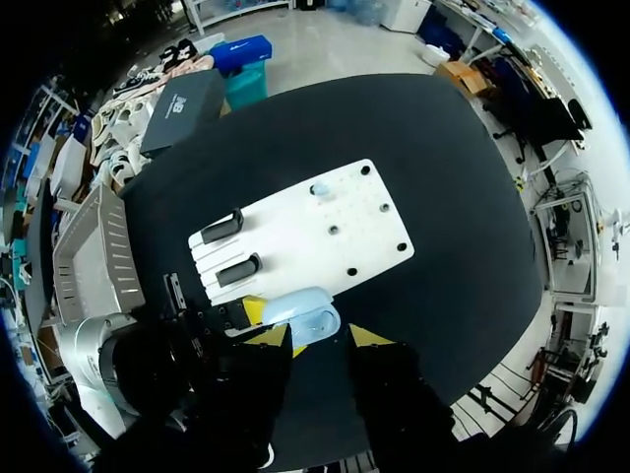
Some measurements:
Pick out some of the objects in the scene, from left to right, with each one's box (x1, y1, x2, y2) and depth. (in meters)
cardboard box: [140, 69, 225, 159]; 0.417 m
white rectangular board: [189, 160, 414, 304]; 0.275 m
teal bin: [226, 61, 268, 110]; 0.796 m

